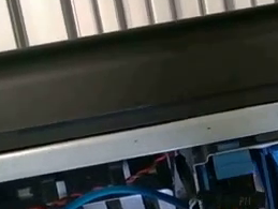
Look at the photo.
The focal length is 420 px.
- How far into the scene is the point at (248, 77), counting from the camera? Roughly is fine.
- 16 cm
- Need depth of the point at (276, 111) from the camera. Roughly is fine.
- 16 cm
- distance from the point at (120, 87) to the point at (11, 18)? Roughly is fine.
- 21 cm
